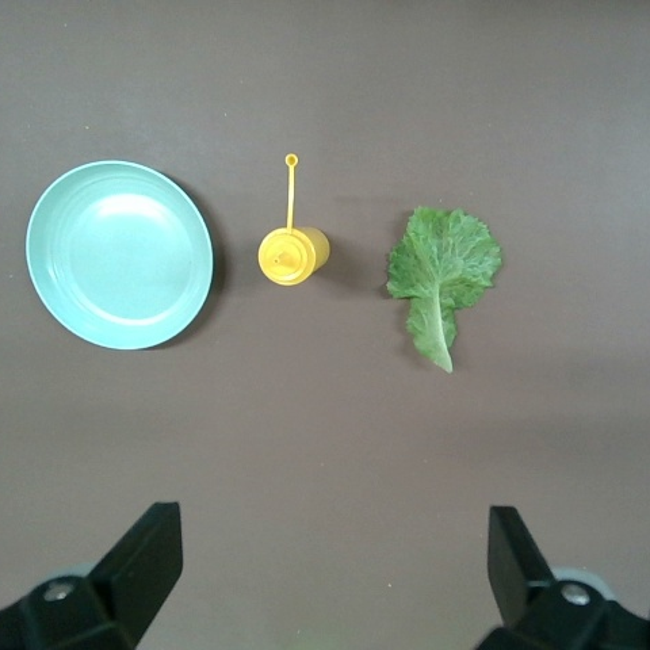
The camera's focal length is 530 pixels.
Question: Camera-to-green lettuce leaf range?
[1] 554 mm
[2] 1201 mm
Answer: [1] 554 mm

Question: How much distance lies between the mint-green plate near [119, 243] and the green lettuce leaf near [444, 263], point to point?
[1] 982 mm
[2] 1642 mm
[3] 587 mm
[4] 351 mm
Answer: [4] 351 mm

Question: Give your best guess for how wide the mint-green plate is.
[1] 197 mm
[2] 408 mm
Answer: [1] 197 mm

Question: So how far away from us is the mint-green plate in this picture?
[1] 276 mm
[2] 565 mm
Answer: [2] 565 mm

